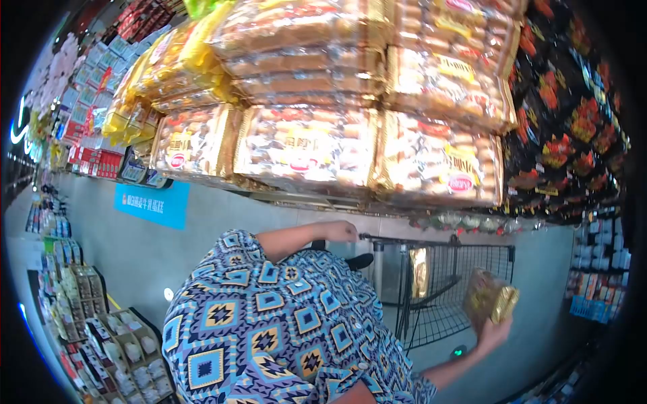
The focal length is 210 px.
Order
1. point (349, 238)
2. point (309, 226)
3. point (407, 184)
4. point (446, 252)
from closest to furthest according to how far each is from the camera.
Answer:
point (407, 184)
point (309, 226)
point (349, 238)
point (446, 252)

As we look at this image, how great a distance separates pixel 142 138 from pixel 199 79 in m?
0.36

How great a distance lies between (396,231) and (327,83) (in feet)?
4.00

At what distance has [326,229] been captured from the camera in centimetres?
53.6

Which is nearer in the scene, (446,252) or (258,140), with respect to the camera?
(258,140)

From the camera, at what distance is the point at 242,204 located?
148.1 centimetres

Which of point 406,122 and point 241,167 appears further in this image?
point 241,167

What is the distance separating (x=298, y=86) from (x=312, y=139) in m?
0.13

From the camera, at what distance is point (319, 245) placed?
1.45 meters

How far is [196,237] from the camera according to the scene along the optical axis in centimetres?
154.7

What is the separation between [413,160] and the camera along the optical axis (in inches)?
16.88

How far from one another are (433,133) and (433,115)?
46 millimetres

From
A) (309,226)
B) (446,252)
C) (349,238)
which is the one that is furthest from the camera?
(446,252)

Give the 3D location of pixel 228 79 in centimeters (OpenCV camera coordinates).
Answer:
(-22.1, -29.2, 39.5)

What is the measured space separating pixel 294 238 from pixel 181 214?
1704 mm

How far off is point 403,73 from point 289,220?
1.29 meters

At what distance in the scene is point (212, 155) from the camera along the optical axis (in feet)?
1.45

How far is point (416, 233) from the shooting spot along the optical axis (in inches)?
53.85

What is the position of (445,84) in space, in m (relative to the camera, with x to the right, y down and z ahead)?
(0.267, -0.252, 0.333)

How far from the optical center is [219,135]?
0.44m

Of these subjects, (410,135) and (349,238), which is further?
(349,238)

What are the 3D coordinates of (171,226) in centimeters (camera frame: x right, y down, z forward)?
(-148.1, 24.1, 164.9)

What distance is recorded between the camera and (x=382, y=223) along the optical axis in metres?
1.42
